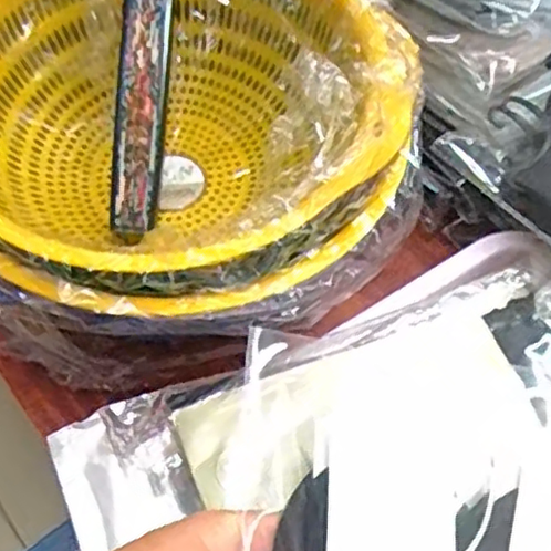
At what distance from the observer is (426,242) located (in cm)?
53.3

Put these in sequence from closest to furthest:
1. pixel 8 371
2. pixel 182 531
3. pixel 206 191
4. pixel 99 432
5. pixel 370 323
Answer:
1. pixel 182 531
2. pixel 99 432
3. pixel 370 323
4. pixel 8 371
5. pixel 206 191

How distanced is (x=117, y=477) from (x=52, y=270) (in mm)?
102

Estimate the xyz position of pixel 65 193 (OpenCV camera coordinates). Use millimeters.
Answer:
(-136, -54, 472)

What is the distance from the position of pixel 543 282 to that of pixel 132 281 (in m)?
0.227

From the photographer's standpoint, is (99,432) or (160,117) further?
(160,117)

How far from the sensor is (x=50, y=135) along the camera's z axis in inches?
18.99

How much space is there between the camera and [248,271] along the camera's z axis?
1.157 ft

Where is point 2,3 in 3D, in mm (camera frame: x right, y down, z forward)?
(-164, -163, 436)

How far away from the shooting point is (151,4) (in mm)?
450

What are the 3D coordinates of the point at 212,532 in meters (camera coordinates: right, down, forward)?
(-0.025, 0.101, 0.284)

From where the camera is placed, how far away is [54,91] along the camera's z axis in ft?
1.604

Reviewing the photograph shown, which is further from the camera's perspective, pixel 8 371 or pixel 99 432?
pixel 8 371

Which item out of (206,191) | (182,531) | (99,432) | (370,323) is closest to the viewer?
(182,531)

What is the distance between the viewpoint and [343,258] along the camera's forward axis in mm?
370

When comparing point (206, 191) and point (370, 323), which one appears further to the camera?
point (206, 191)

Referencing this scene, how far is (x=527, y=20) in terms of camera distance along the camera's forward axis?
427 mm

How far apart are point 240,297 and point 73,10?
0.252 m

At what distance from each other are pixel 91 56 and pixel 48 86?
0.115ft

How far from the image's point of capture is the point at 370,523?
29.4cm

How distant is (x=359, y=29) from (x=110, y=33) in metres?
0.173

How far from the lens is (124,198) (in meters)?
0.440

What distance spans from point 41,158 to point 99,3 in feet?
0.350
